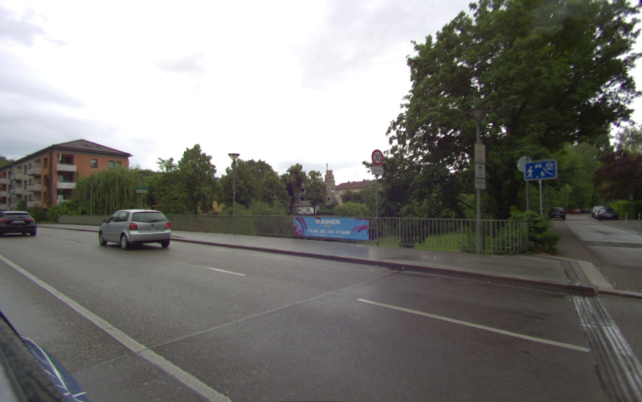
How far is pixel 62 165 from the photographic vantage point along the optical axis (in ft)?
174

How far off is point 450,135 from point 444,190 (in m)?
3.11

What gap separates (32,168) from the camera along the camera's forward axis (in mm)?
57589

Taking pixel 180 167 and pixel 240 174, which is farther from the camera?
pixel 240 174

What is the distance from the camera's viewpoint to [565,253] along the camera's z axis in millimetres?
10187

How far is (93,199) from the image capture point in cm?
4404

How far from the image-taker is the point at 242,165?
229 ft

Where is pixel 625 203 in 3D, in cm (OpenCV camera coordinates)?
(4292, 44, 4622)

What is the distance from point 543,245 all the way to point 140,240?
41.7 ft

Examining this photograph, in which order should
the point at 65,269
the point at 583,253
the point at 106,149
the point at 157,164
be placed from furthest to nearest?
the point at 106,149, the point at 157,164, the point at 583,253, the point at 65,269

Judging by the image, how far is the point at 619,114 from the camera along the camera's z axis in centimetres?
1698

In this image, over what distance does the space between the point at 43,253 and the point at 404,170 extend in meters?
16.6

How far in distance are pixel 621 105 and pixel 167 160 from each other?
2133 inches

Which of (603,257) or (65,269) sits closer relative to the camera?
(65,269)

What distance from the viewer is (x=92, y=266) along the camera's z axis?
8.66 m

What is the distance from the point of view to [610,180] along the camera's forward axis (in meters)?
44.5

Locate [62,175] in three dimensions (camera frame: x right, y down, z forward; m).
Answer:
(-41.56, -3.86, 54.62)

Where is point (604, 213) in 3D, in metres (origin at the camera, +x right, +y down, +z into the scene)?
(34.68, 1.64, 40.06)

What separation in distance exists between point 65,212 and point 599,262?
172 ft

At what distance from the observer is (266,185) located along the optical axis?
7734 centimetres

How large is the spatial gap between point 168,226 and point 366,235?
7134mm

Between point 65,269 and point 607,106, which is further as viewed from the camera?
point 607,106

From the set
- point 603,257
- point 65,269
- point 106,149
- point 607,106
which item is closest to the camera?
point 65,269
